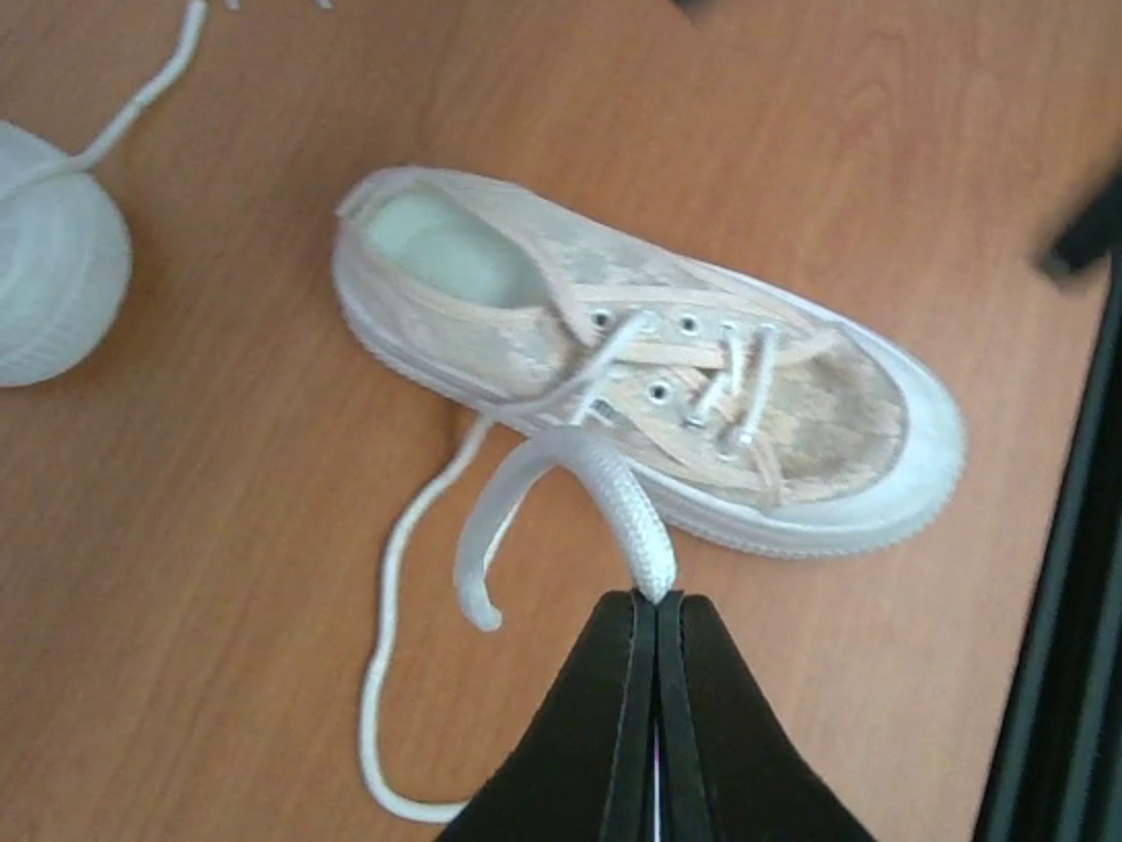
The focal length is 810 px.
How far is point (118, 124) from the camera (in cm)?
33.0
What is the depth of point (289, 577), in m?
0.304
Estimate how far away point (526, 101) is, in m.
0.360
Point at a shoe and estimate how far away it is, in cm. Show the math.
Pixel: (779, 431)
Edges: (356, 331), (954, 406)
Size in the image = sqrt((954 - 356)**2 + (406 - 331)**2) = 603 px
True size ~ 22.5 cm
Depth = focal length * true size / size in the image = 810 * 22.5 / 603 = 30.2 cm
